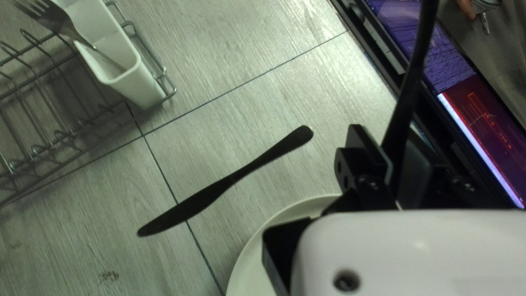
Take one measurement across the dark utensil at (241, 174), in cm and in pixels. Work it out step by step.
Physical size: about 23.7 cm
Edges: (144, 236), (311, 130)
Size in the image = sqrt((311 - 144)^2 + (236 - 130)^2) = 198 px
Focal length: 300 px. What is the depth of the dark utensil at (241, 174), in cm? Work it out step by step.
Depth = focal length * physical size / size in the image = 300 * 23.7 / 198 = 35.9 cm
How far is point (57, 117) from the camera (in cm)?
36.8
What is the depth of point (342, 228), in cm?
7.7
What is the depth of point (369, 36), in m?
0.405
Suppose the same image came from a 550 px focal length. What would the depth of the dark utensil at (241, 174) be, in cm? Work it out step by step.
Depth = focal length * physical size / size in the image = 550 * 23.7 / 198 = 65.8 cm
